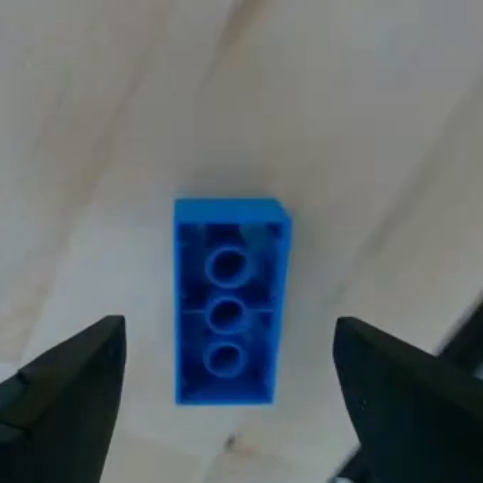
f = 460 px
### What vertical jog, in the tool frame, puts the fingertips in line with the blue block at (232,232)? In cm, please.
1.6cm up

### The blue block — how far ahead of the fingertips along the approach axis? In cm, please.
~3.6cm

